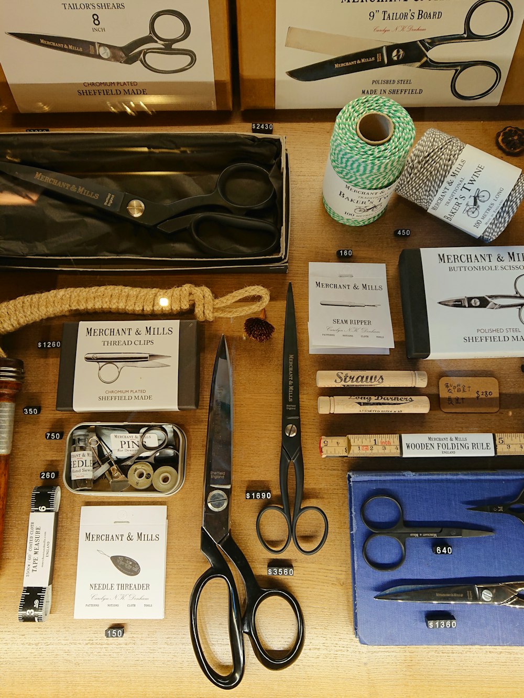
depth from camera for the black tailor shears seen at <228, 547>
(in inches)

Along the camera's viewing axis, the black tailor shears seen at <228, 547> is 19 in out.

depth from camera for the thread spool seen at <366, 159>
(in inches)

Along the camera's viewing axis, the thread spool seen at <366, 159> is 17 in out.

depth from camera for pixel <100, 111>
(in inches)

Along the camera's viewing axis, pixel <100, 111> is 22 in out.

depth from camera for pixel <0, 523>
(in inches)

Along the camera's viewing axis, pixel <0, 523> is 19 in out.

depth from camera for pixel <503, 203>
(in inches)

Along the camera's viewing axis, pixel <503, 203> is 19 in out.

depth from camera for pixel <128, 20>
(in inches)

Along the camera's viewing axis, pixel <128, 20> is 20 in out.

